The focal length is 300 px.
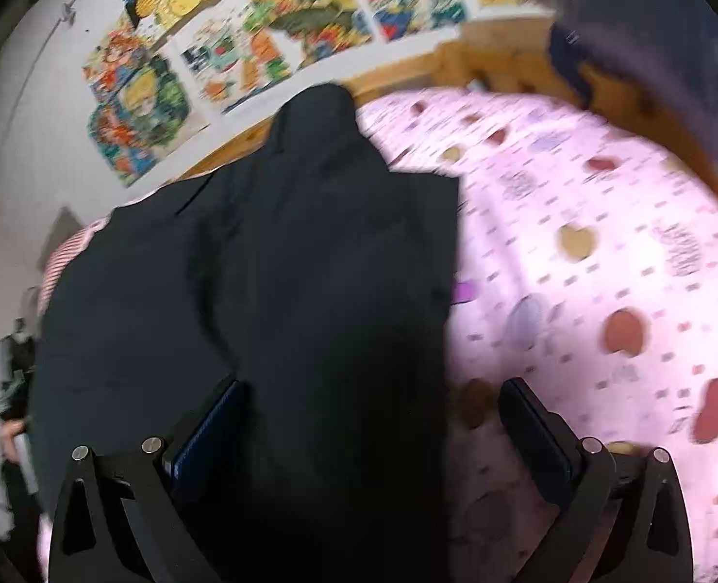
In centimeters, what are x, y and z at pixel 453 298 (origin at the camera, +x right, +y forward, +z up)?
(3.9, 12.1, -0.3)

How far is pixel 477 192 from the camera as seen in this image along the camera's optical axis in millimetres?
151

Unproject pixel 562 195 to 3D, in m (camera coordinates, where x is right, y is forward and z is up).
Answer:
(0.098, 0.117, 0.047)

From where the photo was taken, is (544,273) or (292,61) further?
(292,61)

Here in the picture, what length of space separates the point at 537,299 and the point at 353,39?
84.7cm

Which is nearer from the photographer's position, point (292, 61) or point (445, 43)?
point (445, 43)

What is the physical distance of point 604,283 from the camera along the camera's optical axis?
8.3cm

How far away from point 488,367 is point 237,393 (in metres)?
0.09

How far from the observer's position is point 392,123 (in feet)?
0.96

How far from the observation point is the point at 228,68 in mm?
629

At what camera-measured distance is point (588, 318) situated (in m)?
0.08

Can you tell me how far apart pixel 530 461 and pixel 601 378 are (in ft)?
0.11

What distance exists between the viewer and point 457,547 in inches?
2.61

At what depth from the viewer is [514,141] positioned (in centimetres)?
16.7

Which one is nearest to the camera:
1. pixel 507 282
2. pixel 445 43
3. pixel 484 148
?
pixel 507 282

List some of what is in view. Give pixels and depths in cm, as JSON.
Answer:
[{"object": "sheet", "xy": [587, 259], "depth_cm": 9.2}]

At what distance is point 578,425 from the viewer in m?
0.07

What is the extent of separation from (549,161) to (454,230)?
0.08 meters
